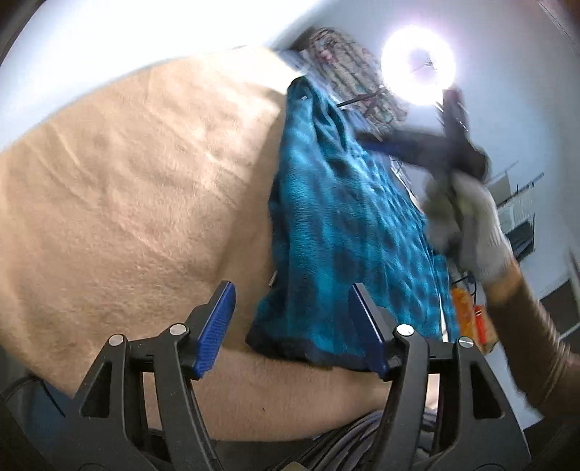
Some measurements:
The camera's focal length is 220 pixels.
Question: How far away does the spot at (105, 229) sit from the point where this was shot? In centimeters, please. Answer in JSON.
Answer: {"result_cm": 9.5}

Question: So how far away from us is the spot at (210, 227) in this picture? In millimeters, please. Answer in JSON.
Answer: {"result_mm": 148}

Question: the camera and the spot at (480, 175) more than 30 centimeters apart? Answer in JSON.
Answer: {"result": false}

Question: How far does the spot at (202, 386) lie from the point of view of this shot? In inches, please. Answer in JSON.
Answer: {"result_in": 3.7}

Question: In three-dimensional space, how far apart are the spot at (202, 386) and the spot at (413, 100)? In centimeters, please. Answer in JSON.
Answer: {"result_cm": 87.7}

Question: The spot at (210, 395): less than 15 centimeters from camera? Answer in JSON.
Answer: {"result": true}

